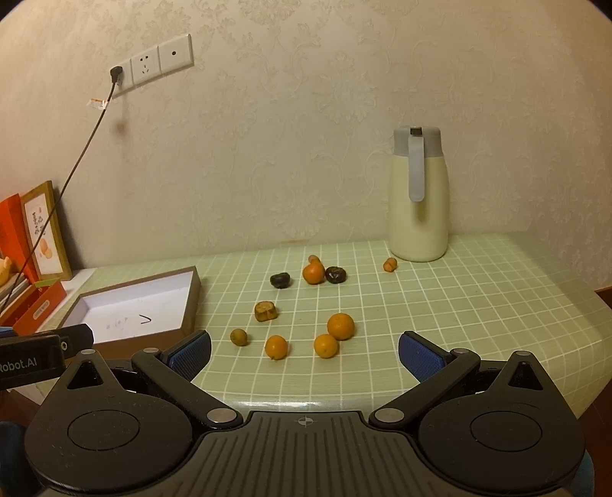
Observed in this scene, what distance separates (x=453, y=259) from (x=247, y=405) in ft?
1.567

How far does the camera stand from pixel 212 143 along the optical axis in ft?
1.953

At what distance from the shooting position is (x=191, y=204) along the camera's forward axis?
26.32 inches

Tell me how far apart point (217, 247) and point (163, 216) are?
0.171 meters

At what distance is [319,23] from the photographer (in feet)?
1.483

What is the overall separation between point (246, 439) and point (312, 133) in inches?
24.09

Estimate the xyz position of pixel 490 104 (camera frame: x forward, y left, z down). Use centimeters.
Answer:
(48.7, -43.3, -36.7)

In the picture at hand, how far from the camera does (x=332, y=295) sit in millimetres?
497

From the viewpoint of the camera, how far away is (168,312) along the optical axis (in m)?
0.504

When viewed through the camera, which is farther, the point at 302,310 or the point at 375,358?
the point at 302,310

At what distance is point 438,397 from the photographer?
6.3 cm

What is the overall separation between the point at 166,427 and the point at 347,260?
0.562m

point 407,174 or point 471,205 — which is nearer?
point 407,174

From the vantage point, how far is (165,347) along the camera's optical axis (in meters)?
0.398

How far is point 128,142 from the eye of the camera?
595 millimetres

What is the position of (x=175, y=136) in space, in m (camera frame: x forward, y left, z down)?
(0.589, 0.306, -0.299)
